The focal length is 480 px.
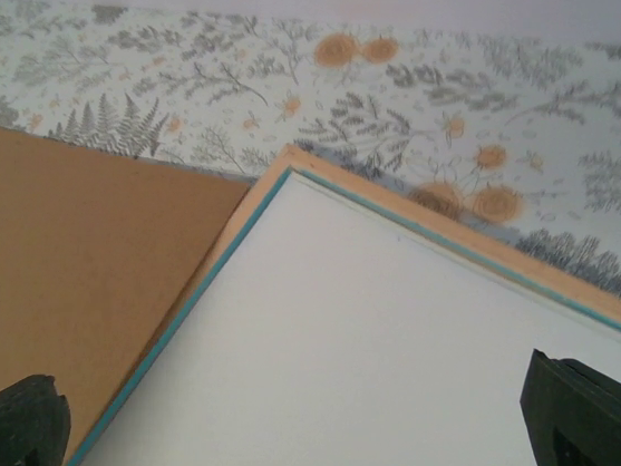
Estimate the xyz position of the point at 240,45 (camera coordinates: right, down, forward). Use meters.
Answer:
(-0.070, -0.186, 0.468)

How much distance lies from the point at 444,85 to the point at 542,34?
3.21 inches

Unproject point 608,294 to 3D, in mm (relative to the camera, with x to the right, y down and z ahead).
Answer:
(167, 35, 277)

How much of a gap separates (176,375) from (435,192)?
227 mm

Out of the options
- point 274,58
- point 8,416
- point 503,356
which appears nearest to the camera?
point 8,416

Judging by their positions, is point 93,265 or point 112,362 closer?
point 112,362

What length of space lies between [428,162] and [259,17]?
0.246m

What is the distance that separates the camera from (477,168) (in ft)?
1.139

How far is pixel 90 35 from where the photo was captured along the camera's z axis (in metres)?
0.545

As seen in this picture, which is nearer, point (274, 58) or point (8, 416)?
point (8, 416)

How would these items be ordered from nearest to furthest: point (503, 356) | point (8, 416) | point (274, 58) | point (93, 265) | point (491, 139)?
point (8, 416) < point (503, 356) < point (491, 139) < point (93, 265) < point (274, 58)

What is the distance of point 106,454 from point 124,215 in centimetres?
18.6

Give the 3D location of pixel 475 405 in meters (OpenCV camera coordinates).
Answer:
(0.096, 0.101, 0.284)

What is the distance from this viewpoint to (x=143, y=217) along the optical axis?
0.393 metres

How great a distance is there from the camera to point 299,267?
35.0 centimetres

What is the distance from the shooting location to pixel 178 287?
0.352m

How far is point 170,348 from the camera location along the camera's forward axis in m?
0.349

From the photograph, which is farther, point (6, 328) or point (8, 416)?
point (6, 328)

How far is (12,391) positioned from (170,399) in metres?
0.276

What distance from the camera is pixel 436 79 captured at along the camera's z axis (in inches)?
15.33

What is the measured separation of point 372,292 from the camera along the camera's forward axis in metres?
0.328

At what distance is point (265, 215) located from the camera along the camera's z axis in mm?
372

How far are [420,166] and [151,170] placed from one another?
0.231 meters
